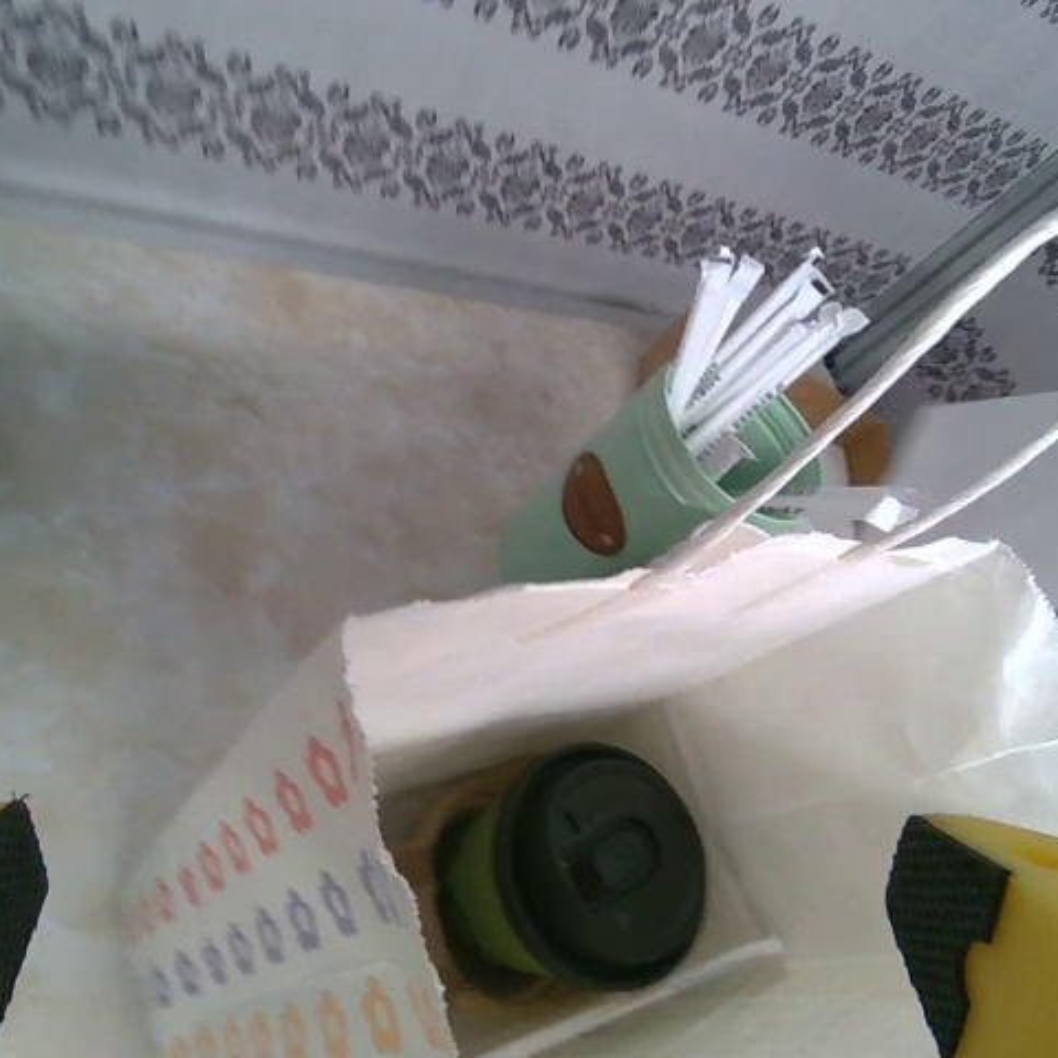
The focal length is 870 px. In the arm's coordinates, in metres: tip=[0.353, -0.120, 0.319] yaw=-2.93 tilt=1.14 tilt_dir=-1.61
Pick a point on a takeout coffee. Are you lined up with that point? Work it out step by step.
Takeout coffee: at (583, 865)
Where the gripper would land if it went straight down: (68, 1054)
Offset right in the image ≈ 0.141 m
Offset up in the image ≈ 0.057 m
Image right, in the arm's axes = (cos(yaw), sin(yaw)) = (cos(-2.93), sin(-2.93)) = (-0.978, -0.210)
Image up, in the arm's axes = (-sin(yaw), cos(yaw)) = (0.210, -0.978)
Move = offset right * image right + offset up * image up = 0.141 * (-0.978, -0.210) + 0.057 * (0.210, -0.978) = (-0.126, -0.085) m
Target = tip + move = (0.353, -0.120) + (-0.126, -0.085) = (0.227, -0.205) m
Distance to move = sqrt((-0.126)^2 + (-0.085)^2) = 0.152 m
Lined up (within 0.02 m)? 0.152 >= 0.02, so no
